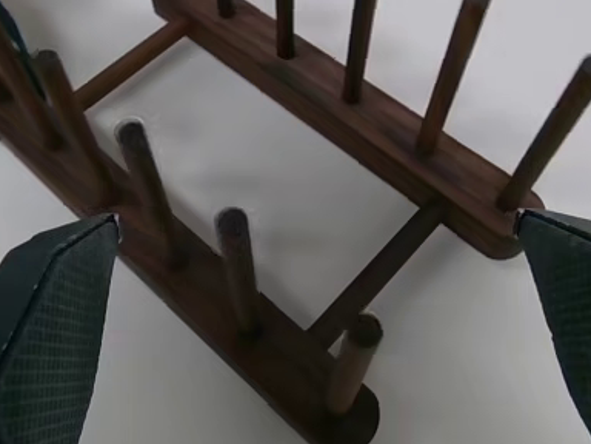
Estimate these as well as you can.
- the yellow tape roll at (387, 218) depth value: Not in frame
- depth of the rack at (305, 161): 247 millimeters
